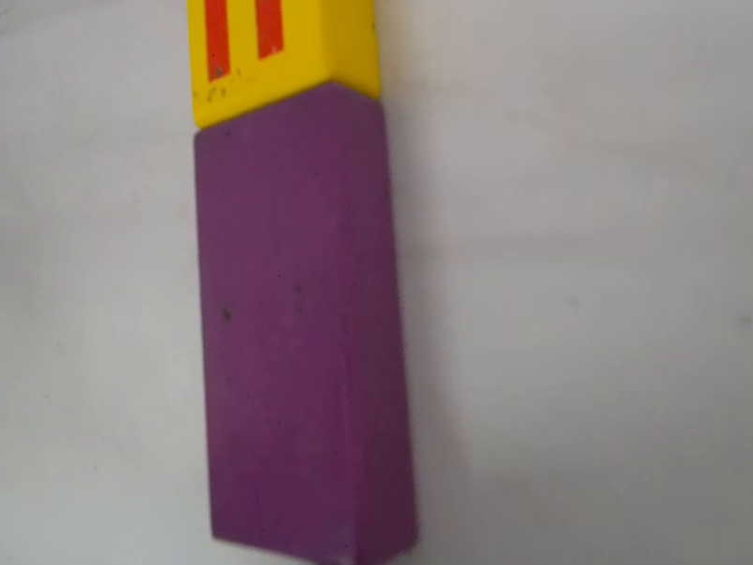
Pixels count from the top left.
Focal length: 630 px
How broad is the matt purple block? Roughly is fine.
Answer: 3 cm
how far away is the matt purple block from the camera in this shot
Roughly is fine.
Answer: 8 cm
